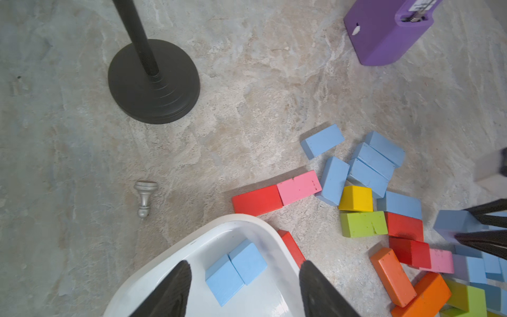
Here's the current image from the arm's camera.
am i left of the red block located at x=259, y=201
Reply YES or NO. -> YES
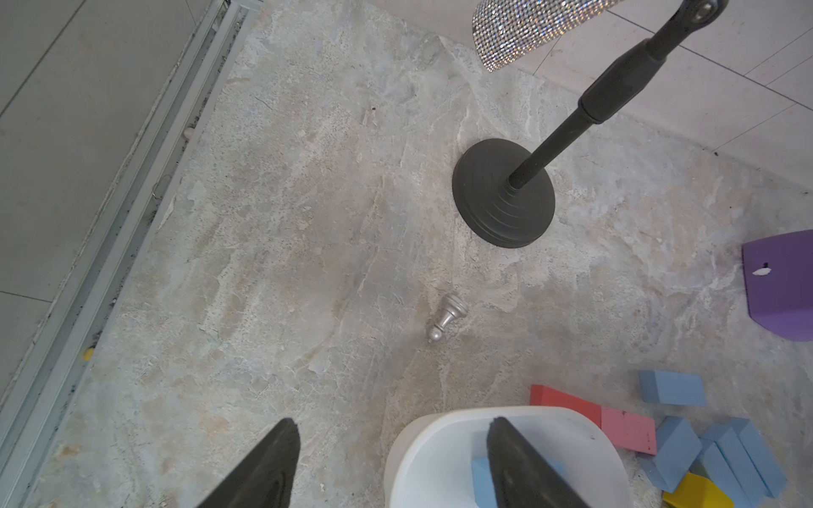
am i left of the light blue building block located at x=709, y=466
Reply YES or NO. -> YES
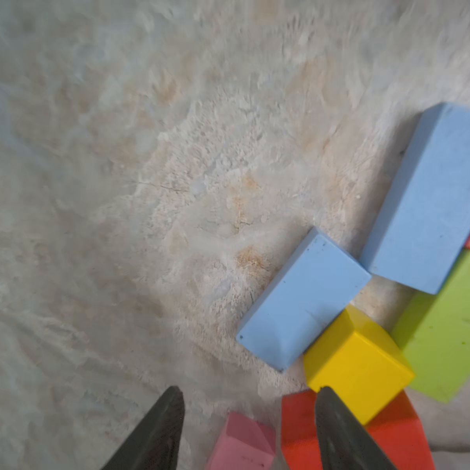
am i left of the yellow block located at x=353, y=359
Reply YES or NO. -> YES
